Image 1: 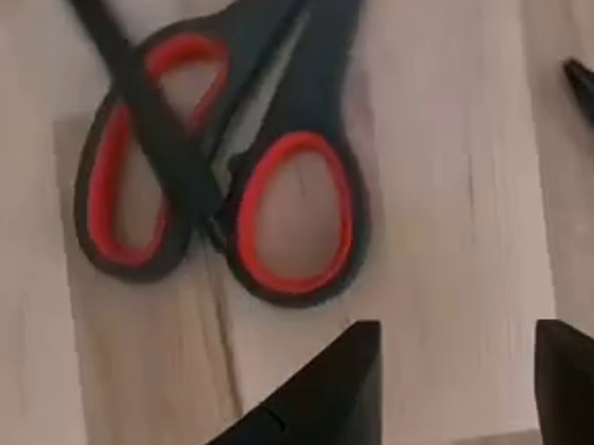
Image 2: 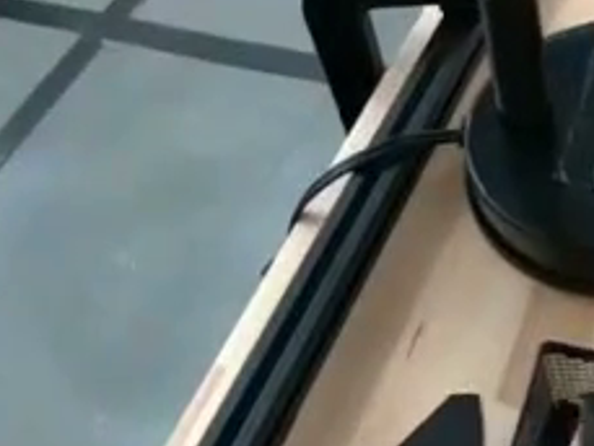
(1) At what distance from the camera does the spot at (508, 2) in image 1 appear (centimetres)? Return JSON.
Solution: {"estimate_cm": 18}
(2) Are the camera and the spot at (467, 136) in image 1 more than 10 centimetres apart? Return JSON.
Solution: {"estimate": true}
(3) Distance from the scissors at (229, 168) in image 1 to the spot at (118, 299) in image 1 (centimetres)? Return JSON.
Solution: {"estimate_cm": 5}
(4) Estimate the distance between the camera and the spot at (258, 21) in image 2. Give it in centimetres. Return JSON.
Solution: {"estimate_cm": 195}
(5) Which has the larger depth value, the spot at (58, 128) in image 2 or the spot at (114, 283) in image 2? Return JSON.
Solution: {"estimate": "spot at (58, 128) in image 2"}
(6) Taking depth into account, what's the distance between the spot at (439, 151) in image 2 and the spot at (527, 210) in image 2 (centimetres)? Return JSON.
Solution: {"estimate_cm": 7}
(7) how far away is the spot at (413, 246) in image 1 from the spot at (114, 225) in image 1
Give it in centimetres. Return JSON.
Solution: {"estimate_cm": 8}
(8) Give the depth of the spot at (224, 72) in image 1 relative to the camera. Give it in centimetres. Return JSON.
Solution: {"estimate_cm": 18}
